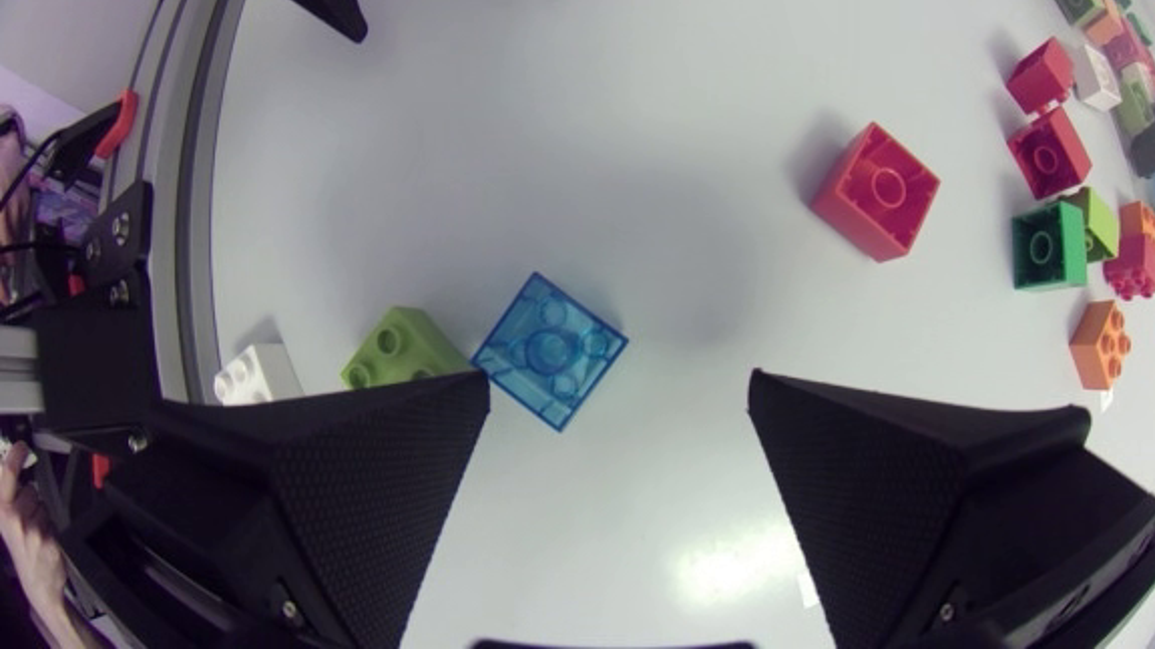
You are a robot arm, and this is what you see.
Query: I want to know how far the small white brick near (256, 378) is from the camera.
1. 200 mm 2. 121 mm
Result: 2. 121 mm
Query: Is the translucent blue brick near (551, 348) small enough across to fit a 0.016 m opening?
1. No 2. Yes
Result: 1. No
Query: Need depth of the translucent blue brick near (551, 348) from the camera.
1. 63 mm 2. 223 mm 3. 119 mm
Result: 3. 119 mm
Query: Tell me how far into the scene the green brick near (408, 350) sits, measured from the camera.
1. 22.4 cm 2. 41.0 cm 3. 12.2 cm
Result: 3. 12.2 cm
